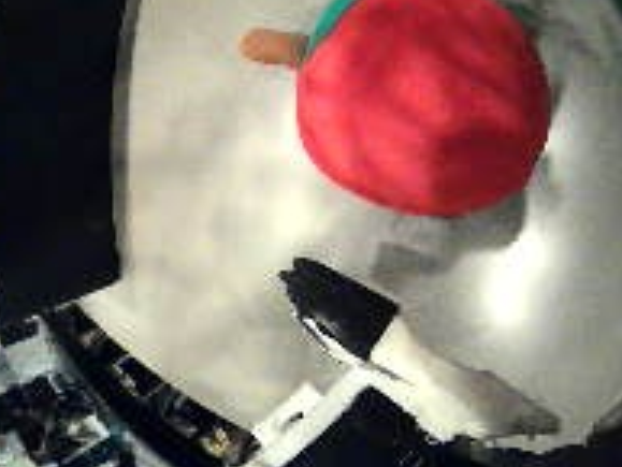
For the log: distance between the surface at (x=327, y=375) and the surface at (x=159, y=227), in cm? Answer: about 16.8 cm
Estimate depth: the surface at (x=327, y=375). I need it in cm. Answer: about 15.0 cm
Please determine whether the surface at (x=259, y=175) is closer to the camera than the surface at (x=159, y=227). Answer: yes
